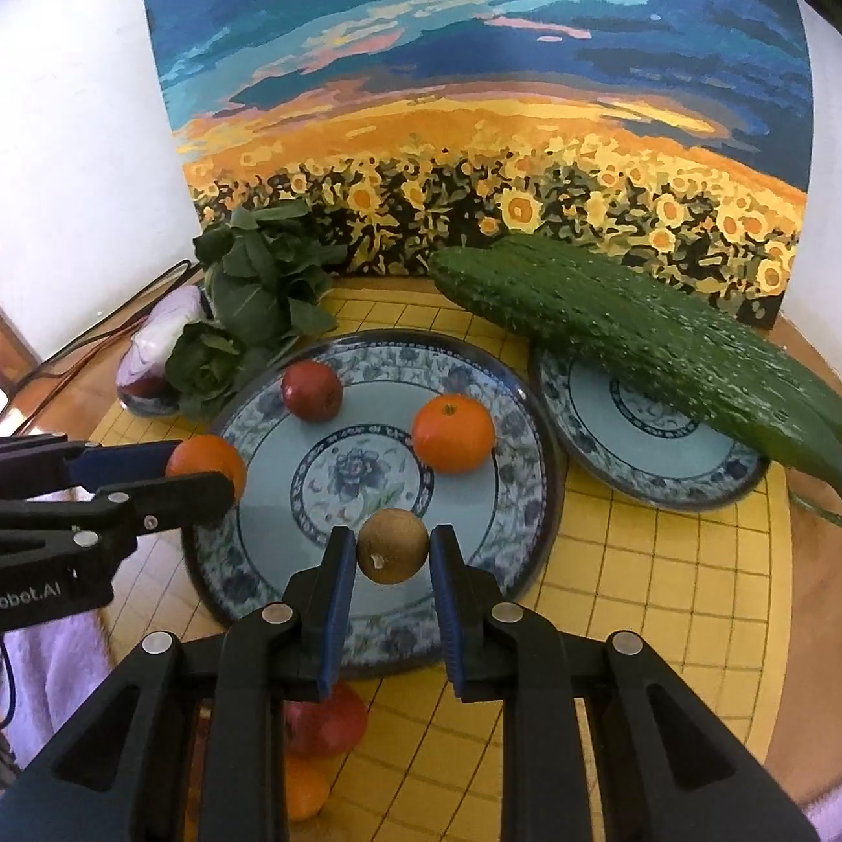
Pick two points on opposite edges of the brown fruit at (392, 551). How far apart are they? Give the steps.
Actual span ≈ 2.5 cm
Opposite edges: (392, 508), (392, 585)
Span in the image = 585 − 508 = 77 px
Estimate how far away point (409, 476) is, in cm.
17.9
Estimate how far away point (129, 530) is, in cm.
9.9
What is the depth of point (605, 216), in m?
0.204
